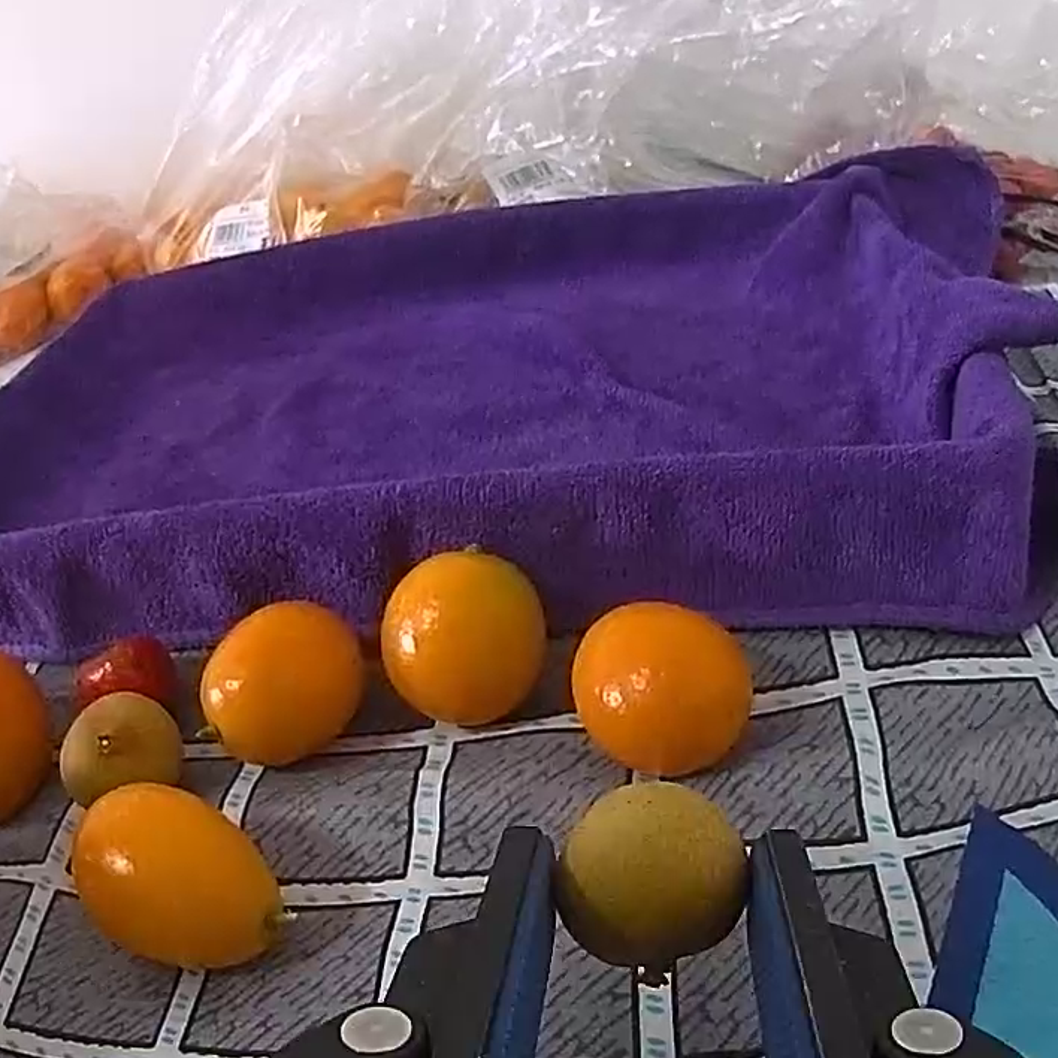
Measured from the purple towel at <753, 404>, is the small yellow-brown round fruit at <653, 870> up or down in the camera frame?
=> down
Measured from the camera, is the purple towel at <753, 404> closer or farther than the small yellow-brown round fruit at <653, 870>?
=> farther
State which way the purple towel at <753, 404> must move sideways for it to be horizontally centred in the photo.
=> left
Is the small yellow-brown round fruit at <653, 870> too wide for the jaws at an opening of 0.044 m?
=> no
